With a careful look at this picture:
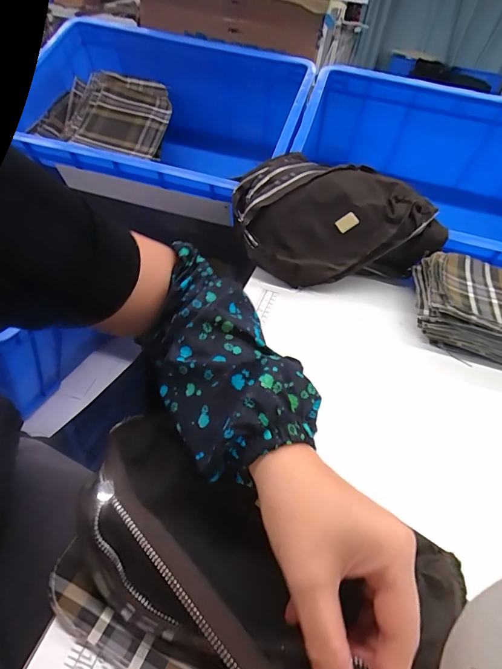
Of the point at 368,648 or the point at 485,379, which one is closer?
the point at 368,648

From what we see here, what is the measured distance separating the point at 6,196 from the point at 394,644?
1.238 feet

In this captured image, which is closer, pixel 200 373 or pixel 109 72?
pixel 200 373

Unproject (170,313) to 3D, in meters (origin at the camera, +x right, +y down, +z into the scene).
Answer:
(-0.071, -0.019, 0.336)

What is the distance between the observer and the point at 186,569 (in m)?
0.222

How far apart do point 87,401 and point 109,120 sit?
21.65 inches

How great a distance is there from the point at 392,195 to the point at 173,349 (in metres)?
0.423

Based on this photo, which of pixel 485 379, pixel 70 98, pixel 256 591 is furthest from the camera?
pixel 70 98

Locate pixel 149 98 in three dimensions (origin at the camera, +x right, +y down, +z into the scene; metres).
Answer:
(-0.205, -0.475, 0.769)

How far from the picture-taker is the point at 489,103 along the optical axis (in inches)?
26.83

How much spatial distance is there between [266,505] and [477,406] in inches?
13.15

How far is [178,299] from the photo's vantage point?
1.102ft

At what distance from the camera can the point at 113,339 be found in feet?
2.874

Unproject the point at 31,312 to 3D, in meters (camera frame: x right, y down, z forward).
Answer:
(-0.183, -0.018, 0.318)

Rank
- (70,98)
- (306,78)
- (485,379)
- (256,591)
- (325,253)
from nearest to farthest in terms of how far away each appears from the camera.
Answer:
(256,591) < (485,379) < (325,253) < (306,78) < (70,98)

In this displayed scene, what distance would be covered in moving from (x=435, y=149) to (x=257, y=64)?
39.1cm

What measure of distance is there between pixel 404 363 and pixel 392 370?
0.017 meters

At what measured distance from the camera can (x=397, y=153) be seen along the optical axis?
2.649 ft

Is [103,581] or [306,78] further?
[306,78]

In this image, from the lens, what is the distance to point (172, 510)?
10.52 inches

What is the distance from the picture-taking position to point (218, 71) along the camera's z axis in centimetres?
77.7

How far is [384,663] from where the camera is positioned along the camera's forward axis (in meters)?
0.194

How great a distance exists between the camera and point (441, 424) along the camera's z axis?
1.506ft
